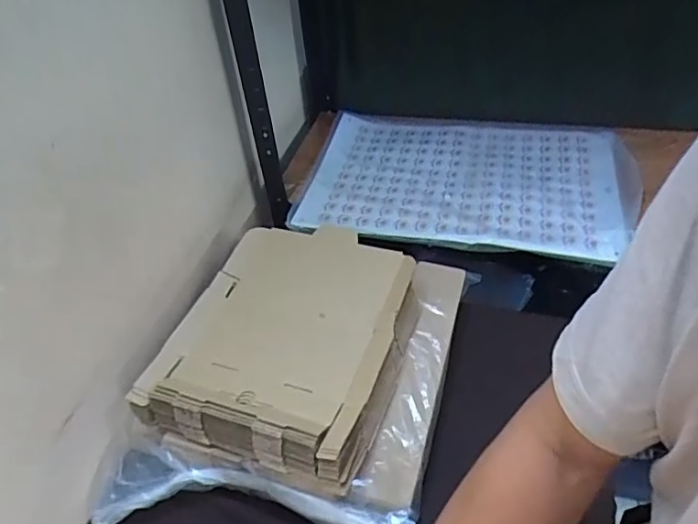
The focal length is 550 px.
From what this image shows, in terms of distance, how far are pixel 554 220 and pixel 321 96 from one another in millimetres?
542

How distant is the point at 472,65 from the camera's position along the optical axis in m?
1.289

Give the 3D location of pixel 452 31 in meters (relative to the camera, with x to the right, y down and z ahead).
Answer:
(0.213, -0.471, 1.127)

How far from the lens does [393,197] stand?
2.904ft

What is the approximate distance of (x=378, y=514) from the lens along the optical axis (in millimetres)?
553

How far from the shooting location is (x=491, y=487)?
0.372 meters

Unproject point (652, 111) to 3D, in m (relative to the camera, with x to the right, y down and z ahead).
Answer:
(0.502, -0.249, 0.911)

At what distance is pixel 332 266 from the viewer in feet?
2.415

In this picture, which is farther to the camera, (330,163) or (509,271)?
(509,271)

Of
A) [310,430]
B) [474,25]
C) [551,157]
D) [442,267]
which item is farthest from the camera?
[474,25]

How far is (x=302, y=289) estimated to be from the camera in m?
0.707

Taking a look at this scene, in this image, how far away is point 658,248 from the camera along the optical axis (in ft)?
0.948

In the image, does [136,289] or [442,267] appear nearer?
[136,289]

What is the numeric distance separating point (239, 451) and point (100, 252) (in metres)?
0.255

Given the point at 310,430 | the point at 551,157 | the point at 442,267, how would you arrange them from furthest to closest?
the point at 551,157
the point at 442,267
the point at 310,430

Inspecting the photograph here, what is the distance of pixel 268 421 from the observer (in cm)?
55.4

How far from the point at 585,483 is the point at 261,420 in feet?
1.019

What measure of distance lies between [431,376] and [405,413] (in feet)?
0.221

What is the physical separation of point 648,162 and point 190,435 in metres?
0.798

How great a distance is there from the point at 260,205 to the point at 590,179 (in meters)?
0.540

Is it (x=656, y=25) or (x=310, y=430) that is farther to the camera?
(x=656, y=25)

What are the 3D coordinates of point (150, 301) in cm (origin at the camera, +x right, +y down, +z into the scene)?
(-24.6, 4.9, 68.3)

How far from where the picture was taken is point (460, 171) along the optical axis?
92.6 cm
